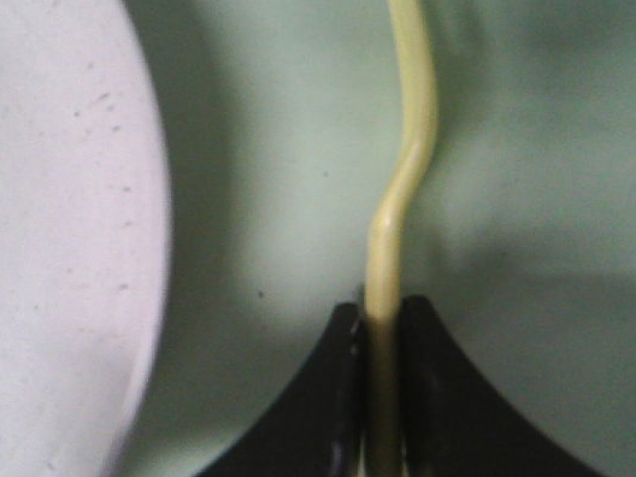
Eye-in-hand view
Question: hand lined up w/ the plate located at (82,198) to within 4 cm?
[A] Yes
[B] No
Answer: B

